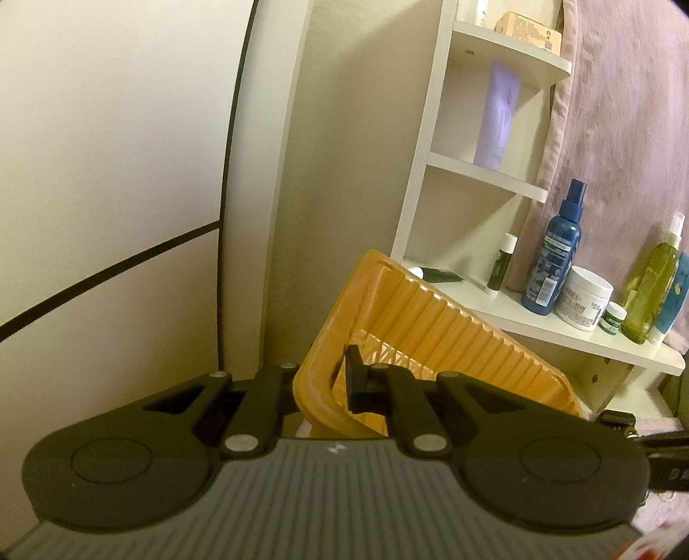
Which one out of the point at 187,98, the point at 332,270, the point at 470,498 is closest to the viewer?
the point at 470,498

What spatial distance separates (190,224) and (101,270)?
14.4cm

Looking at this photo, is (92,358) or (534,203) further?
(534,203)

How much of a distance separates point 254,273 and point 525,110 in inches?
17.51

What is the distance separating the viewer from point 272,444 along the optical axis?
0.06 meters

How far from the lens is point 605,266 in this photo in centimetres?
33.4

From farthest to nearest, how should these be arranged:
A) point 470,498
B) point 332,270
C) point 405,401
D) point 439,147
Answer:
point 332,270
point 439,147
point 405,401
point 470,498

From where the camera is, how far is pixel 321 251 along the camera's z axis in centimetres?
46.6

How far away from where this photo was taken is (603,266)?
0.34 meters

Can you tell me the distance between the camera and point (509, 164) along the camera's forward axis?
349 mm

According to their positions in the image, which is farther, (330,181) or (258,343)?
(258,343)

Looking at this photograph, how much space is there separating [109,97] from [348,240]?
35.2cm

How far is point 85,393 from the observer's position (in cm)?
24.0

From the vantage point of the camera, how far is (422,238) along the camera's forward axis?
41.3 cm

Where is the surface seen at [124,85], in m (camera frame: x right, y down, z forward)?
(-0.198, -0.172, 0.211)

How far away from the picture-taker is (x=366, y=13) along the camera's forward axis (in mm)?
322

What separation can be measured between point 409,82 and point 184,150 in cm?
28.9

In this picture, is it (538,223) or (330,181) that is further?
(330,181)

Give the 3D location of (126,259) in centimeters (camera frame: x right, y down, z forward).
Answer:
(-22.0, -1.1, 28.3)

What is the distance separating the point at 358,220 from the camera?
1.429 ft

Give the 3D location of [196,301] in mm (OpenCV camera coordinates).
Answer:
(-201, 45, 423)

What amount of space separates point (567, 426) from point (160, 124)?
37.8cm

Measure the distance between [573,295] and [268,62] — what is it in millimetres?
492
